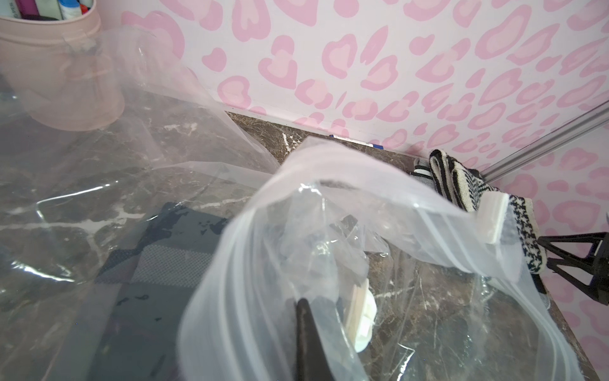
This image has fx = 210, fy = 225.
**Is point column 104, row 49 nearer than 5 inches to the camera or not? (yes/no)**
No.

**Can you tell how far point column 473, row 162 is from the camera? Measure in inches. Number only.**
25

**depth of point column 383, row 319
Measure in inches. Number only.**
12

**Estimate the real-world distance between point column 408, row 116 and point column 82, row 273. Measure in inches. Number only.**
22

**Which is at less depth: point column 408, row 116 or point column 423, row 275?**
point column 423, row 275

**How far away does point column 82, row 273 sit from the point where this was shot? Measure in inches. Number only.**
8

